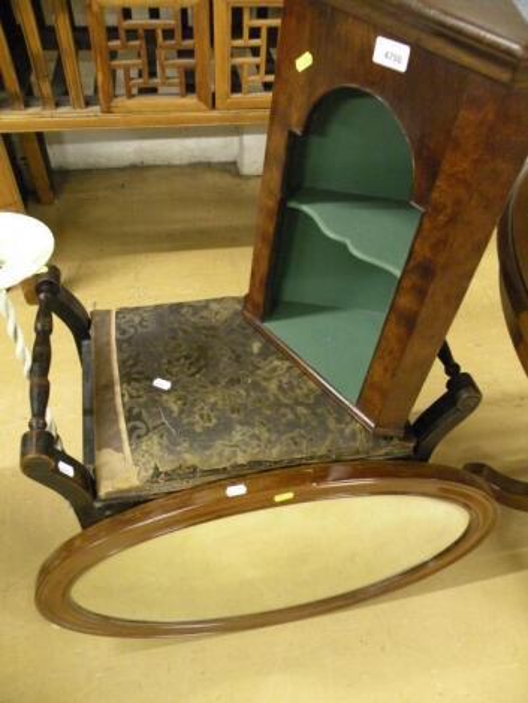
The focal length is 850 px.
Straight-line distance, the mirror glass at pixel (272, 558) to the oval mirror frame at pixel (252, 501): 0.8 ft.
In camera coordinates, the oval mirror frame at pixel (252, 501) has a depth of 4.3 ft.
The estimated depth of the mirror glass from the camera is 4.9 ft.
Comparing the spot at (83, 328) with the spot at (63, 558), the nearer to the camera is the spot at (63, 558).
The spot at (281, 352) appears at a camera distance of 5.1 ft.
